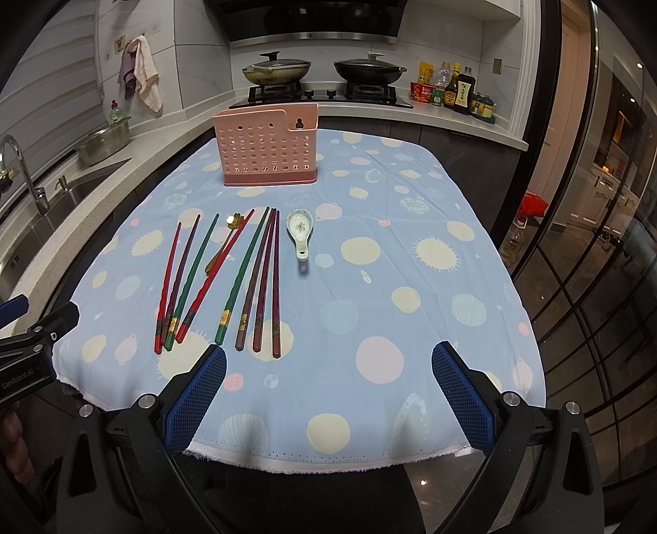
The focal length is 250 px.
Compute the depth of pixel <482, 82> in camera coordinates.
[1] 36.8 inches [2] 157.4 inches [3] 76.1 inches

1

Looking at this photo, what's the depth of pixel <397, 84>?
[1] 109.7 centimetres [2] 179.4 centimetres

1

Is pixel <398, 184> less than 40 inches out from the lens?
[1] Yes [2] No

1

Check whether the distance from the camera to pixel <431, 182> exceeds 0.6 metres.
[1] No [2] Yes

1

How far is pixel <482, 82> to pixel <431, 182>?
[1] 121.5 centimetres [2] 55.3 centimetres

1

